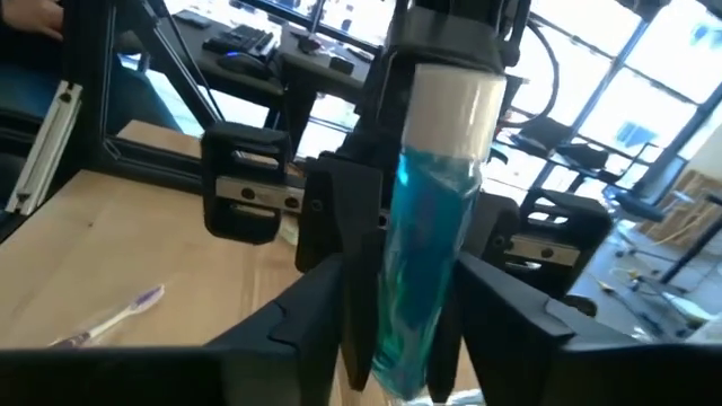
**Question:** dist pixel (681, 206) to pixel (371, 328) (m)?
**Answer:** around 4.322 meters

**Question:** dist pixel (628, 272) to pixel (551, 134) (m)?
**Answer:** around 1.697 meters

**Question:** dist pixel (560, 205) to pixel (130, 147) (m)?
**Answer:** around 0.530 meters

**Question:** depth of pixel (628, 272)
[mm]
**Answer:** around 3167 millimeters

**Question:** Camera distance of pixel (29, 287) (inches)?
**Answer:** around 11.8 inches

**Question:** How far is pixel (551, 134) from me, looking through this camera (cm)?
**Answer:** around 239.5 centimeters

